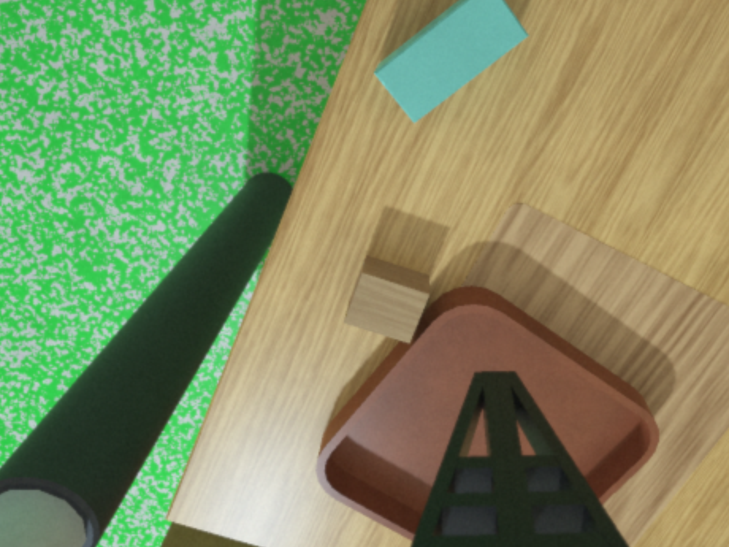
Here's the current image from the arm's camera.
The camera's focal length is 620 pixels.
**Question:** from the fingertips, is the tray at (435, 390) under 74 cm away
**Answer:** yes

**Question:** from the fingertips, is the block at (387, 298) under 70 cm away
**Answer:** yes

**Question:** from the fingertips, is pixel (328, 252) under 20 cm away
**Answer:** no

